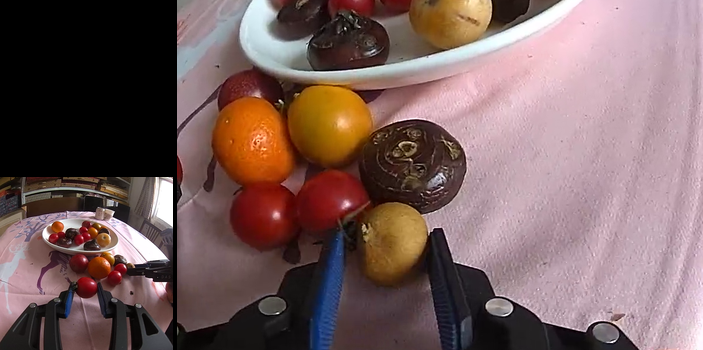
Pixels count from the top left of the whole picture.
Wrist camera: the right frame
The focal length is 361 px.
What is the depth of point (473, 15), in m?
0.152
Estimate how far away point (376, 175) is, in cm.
13.3
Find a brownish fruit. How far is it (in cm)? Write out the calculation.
Pixel: (392, 244)
Edges: (392, 202), (392, 286)
Apparent size = 286 - 202 = 84 px
Real size: about 2.8 cm
Distance = focal length * real size / apparent size = 361 * 2.8 / 84 = 12.0 cm
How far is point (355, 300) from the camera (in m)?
0.125
